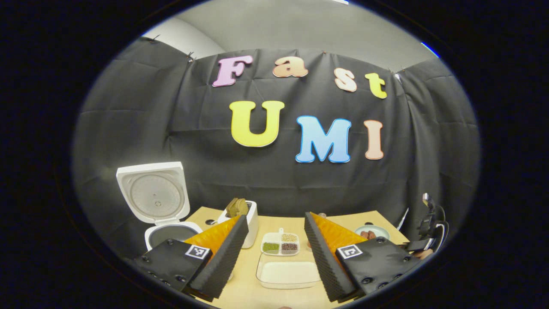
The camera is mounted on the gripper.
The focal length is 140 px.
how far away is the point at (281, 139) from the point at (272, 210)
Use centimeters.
58.4 cm.
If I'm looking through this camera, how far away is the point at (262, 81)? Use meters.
0.864 m.
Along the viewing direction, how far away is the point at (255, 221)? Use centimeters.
60.6 cm.
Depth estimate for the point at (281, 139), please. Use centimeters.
88.1 cm.
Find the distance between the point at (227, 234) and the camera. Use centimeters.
10.0 cm.
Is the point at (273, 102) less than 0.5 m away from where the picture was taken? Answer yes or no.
No.
